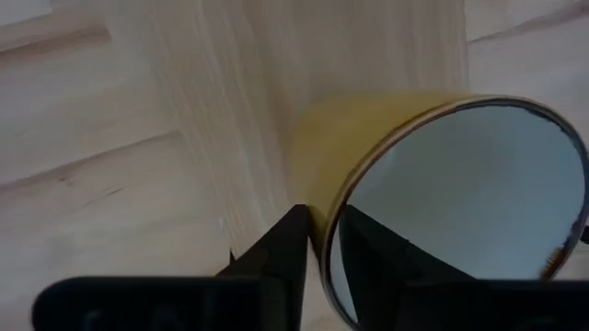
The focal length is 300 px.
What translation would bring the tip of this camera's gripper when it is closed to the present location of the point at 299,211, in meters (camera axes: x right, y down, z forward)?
(-0.009, -0.005, -0.013)

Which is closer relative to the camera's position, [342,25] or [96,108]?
[342,25]

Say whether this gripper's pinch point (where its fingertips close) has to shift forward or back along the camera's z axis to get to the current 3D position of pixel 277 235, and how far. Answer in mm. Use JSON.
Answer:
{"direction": "back", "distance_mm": 32}

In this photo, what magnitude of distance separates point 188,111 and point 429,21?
0.17m

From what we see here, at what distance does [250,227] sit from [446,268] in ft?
0.58

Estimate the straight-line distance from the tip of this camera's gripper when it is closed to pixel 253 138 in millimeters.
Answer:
107

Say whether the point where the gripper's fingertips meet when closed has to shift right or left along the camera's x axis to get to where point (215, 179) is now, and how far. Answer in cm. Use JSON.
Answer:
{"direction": "left", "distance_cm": 6.6}

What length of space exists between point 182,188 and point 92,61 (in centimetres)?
11.2

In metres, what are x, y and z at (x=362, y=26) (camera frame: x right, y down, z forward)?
(0.042, -0.091, 0.189)

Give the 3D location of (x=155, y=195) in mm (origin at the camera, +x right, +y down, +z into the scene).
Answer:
(-118, 23, 249)

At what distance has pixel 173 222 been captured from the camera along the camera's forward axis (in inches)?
10.29

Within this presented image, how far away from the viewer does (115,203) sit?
0.24m

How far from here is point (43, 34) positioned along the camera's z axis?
7.66 inches

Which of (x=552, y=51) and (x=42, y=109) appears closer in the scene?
(x=42, y=109)

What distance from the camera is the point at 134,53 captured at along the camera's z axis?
209 mm

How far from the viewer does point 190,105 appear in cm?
18.6

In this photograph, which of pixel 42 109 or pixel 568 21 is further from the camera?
pixel 568 21

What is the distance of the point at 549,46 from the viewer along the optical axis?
0.901 feet

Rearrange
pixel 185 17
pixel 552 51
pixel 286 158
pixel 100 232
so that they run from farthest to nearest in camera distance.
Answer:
pixel 552 51 → pixel 100 232 → pixel 286 158 → pixel 185 17

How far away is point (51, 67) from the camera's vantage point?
0.662ft

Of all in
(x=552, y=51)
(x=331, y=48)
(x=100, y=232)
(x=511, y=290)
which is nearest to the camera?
(x=511, y=290)

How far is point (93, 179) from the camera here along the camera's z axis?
0.767 feet

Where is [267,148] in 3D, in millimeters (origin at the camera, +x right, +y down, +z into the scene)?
(-20, -14, 205)

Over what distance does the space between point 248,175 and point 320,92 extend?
7.5cm

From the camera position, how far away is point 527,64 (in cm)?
27.9

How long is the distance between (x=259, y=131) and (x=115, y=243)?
170 mm

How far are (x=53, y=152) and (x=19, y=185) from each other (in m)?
0.04
